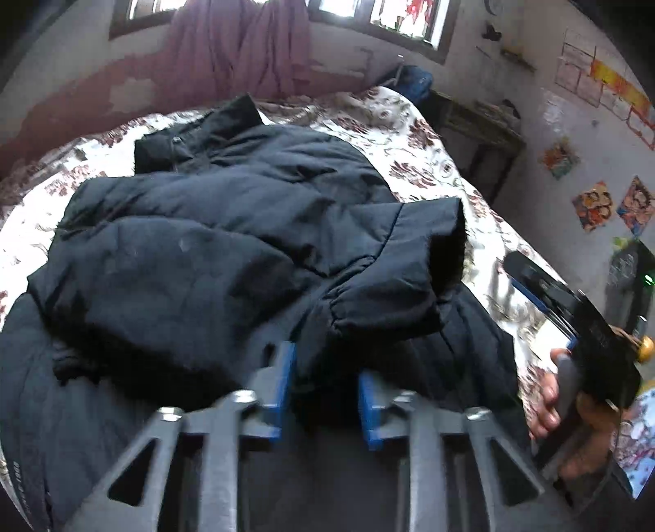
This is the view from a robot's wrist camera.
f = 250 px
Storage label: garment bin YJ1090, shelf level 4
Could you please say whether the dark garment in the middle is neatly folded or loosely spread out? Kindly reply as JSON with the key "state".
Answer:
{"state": "loosely spread out"}
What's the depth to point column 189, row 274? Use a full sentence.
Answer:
Judging by eye, point column 189, row 274 is 11.2 centimetres from the camera.
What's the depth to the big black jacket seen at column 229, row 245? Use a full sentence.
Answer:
The image puts the big black jacket seen at column 229, row 245 at a depth of 12.5 centimetres.
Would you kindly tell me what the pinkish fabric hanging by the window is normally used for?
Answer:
Covering a window
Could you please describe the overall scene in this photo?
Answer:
A gripper with two grey, blue-tipped jaws is positioned over dark clothing spread on a patterned bed. On the right, a hand holds another black device, and behind the bed are windows, a pinkish curtain and a wall with colourful pictures on it.
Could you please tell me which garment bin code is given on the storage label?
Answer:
YJ1090
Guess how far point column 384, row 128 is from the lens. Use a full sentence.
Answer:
In this image, the depth of point column 384, row 128 is roughly 85.5 centimetres.
